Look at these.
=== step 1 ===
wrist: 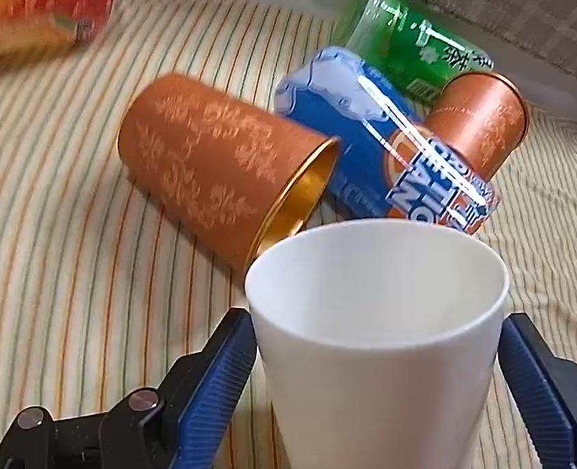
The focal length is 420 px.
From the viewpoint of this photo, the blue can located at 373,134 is 19.1 cm away.
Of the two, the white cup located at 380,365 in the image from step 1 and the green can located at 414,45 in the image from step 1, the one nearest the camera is the white cup.
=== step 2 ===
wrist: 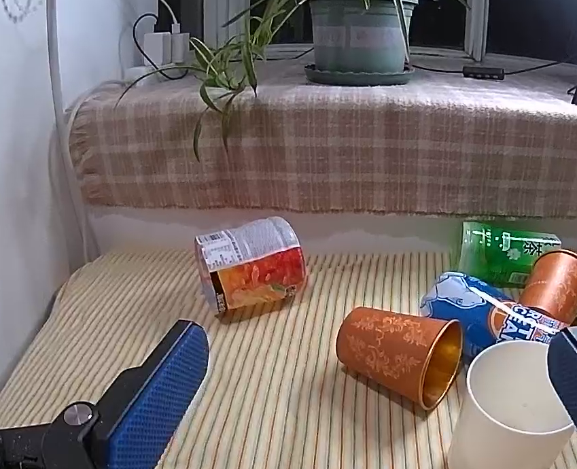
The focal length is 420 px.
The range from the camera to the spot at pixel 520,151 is 40.6 cm.
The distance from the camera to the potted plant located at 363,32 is 47.0 cm.
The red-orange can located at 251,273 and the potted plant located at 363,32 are 32.1 cm apart.
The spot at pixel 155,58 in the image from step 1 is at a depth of 24.8 cm.
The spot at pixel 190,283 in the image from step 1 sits 18.9 cm from the camera.
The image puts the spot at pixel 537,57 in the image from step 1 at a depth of 33.5 cm.
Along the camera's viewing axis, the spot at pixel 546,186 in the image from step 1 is 32.3 cm out.
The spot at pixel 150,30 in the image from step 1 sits 25.9 cm from the camera.
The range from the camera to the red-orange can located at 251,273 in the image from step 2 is 39.3 cm.
